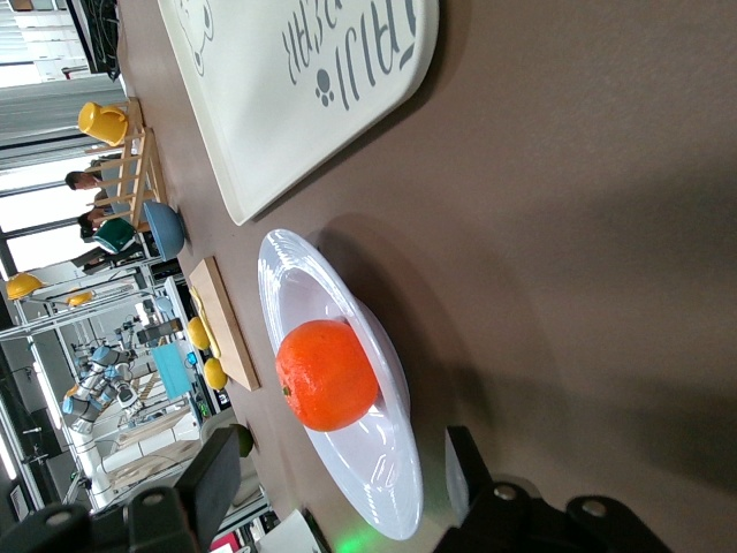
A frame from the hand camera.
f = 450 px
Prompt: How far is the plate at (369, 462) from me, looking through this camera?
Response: 0.322 m

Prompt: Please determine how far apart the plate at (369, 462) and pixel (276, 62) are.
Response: 0.281 m

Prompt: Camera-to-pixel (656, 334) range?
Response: 0.130 m

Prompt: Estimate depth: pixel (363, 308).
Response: 0.285 m

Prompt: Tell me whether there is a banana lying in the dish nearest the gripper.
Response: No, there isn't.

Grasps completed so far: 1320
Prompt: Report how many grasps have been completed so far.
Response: So far, 1320 grasps have been completed.

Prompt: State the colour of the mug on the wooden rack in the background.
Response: The mug is yellow.

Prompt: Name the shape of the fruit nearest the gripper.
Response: Round

